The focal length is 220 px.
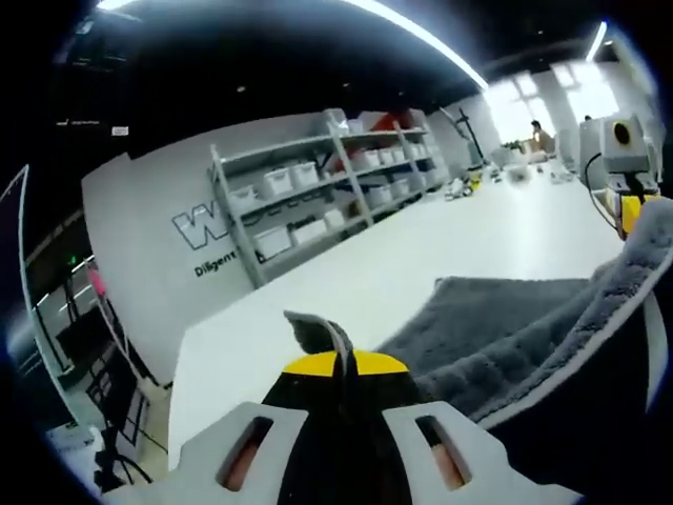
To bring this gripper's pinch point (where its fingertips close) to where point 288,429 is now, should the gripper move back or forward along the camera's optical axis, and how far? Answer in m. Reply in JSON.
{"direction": "back", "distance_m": 0.070}

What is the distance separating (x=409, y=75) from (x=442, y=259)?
4.181 meters

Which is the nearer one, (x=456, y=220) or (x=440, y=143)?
(x=456, y=220)

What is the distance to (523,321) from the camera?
18.6 centimetres

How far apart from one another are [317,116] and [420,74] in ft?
7.104

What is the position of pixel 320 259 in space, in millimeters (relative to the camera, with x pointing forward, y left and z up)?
(1043, 95, -35)

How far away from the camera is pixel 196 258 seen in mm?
2113

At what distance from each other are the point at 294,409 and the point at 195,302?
2.601 meters

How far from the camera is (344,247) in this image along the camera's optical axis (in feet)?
3.536

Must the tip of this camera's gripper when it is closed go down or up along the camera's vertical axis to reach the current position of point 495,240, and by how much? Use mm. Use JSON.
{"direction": "up", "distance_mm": 77}

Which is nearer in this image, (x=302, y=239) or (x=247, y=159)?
(x=247, y=159)

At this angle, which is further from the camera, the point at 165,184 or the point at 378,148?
the point at 378,148

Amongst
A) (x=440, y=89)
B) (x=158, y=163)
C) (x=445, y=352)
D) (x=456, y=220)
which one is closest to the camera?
(x=445, y=352)

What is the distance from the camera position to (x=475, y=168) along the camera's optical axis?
1.754 metres

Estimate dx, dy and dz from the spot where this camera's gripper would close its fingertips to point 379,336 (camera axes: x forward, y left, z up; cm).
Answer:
(18.7, -6.0, -7.4)

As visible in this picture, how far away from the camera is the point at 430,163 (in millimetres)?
4427

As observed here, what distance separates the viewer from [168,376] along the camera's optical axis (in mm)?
1652

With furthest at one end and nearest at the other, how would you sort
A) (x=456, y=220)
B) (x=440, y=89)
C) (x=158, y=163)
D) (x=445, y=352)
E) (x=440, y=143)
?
1. (x=440, y=143)
2. (x=440, y=89)
3. (x=158, y=163)
4. (x=456, y=220)
5. (x=445, y=352)

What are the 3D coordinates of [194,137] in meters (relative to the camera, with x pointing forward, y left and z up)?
(2.094, 1.856, 1.450)

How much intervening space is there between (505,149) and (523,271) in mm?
3103

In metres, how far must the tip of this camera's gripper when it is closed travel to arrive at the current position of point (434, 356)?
0.162

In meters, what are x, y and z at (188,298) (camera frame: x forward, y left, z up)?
(2.010, 1.676, -0.512)

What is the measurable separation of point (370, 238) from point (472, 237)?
1.875 ft

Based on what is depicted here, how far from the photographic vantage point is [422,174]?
3907 millimetres

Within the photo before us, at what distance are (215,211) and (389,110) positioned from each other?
415.1cm

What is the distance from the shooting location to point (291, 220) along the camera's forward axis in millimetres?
2835

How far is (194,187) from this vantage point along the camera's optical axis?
83.72 inches
